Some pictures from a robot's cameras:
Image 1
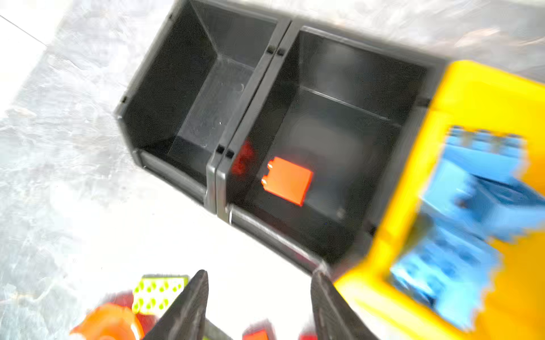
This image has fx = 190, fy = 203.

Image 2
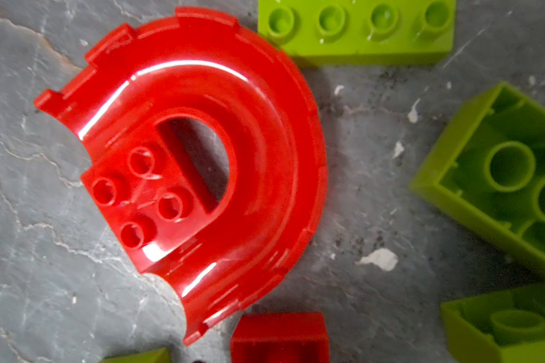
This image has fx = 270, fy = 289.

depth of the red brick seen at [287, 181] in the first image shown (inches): 7.0
